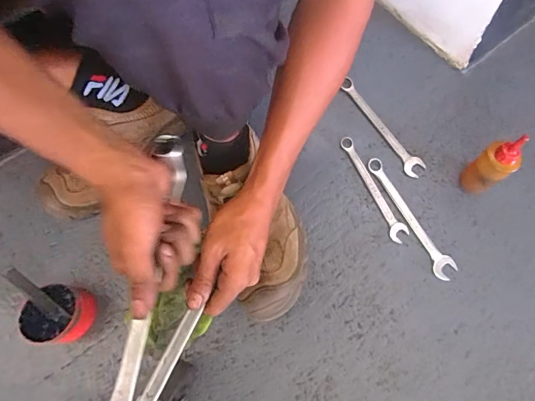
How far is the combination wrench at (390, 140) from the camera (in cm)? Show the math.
Edge pixels: (341, 85), (419, 173)
Real size across the view ≈ 18.9 cm
Apparent size = √((419 - 341)² + (173 - 85)²) = 118 px
Focal length ≈ 380 px
Depth = focal length × real size / apparent size = 380 × 18.9 / 118 = 60.9 cm
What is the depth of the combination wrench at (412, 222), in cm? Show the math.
Edge pixels: (367, 164), (449, 277)
Real size across the view ≈ 20.4 cm
Apparent size = √((449 - 367)² + (277 - 164)²) = 140 px
Depth = focal length × real size / apparent size = 380 × 20.4 / 140 = 55.4 cm
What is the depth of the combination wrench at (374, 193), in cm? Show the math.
Edge pixels: (339, 142), (401, 241)
Real size across the view ≈ 17.5 cm
Apparent size = √((401 - 339)² + (241 - 142)²) = 117 px
Depth = focal length × real size / apparent size = 380 × 17.5 / 117 = 56.8 cm
